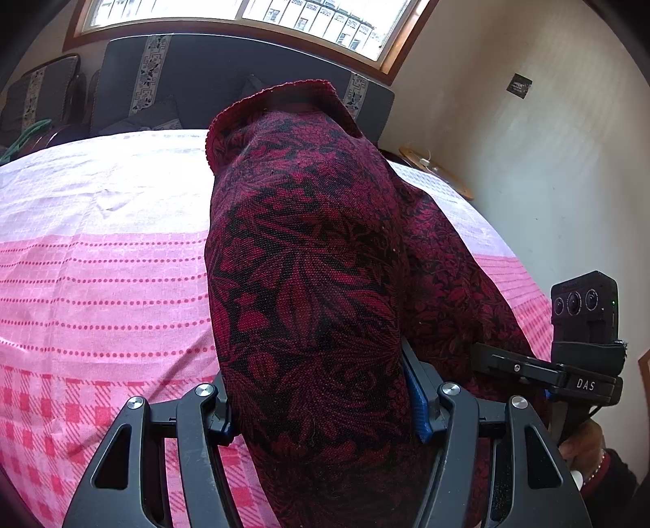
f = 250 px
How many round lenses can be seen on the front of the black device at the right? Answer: There are three round lenses on it.
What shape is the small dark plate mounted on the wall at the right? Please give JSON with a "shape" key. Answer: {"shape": "square"}
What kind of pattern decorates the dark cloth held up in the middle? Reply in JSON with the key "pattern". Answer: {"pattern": "floral and leafy"}
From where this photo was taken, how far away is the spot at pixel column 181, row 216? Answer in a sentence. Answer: The spot at pixel column 181, row 216 is at a depth of 21.1 cm.
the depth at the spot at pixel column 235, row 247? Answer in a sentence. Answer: In this image, the depth of the spot at pixel column 235, row 247 is roughly 8.0 cm.
